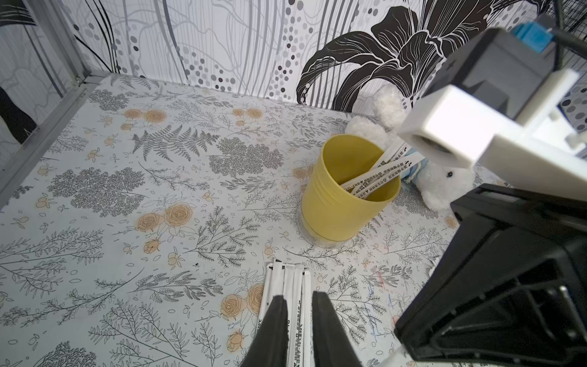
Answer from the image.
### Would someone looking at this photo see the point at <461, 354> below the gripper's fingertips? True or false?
True.

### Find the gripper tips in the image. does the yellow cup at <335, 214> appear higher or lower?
In the image, the yellow cup at <335, 214> appears higher than the gripper tips.

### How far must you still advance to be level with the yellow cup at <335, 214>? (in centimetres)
Around 16.7 cm to go.

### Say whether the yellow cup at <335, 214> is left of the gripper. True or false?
false

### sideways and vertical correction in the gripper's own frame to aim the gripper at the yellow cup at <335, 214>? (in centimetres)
Move 5.1 cm to the right and 7.0 cm down.

